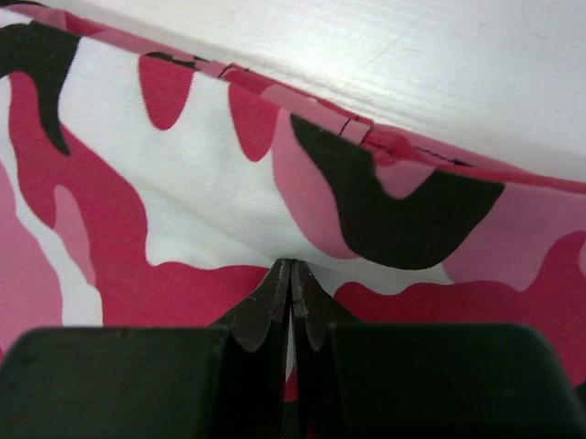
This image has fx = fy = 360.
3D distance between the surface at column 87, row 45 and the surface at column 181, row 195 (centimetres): 6.3
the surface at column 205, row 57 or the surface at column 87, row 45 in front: surface at column 87, row 45
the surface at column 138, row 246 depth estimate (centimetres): 15.7
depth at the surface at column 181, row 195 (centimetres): 14.1
